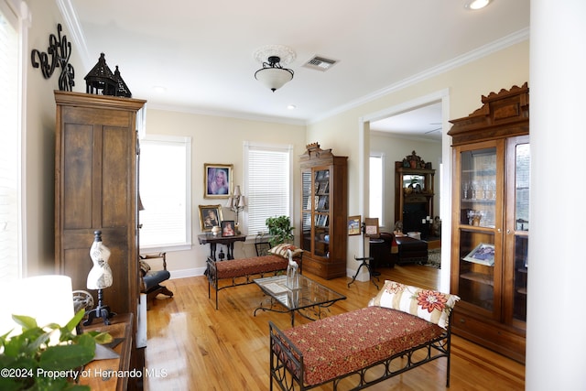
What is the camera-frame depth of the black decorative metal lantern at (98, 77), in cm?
198.6
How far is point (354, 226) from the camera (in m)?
4.48
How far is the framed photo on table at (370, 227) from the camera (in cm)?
444.1
